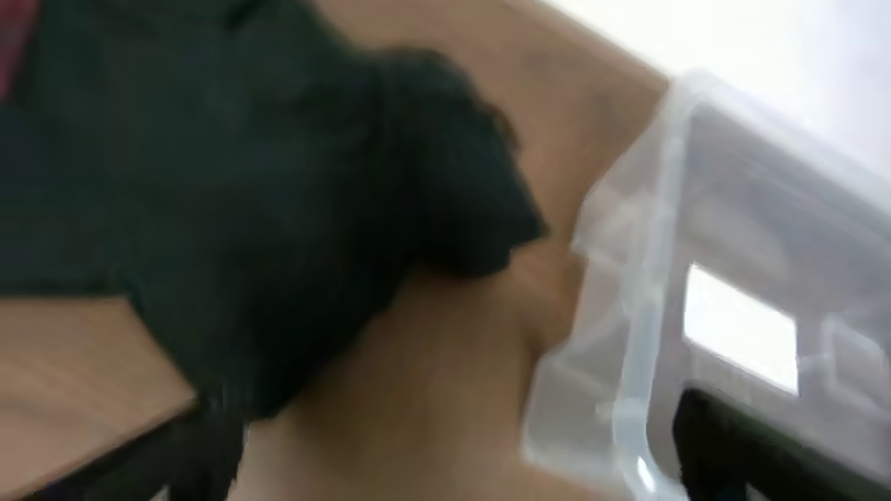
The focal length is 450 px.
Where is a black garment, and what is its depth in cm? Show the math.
Pixel: (248, 162)
Opposite edges: (186, 374), (329, 30)
Size in the image = sqrt((329 - 186)**2 + (374 - 30)**2) = 373 px
Real size ~ 22.1 cm
Depth = focal length * real size / size in the image = 450 * 22.1 / 373 = 26.7 cm
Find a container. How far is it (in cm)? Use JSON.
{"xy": [734, 228], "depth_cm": 38.8}
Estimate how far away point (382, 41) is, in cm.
40.7
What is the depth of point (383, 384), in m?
0.29
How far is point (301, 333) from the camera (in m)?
0.25
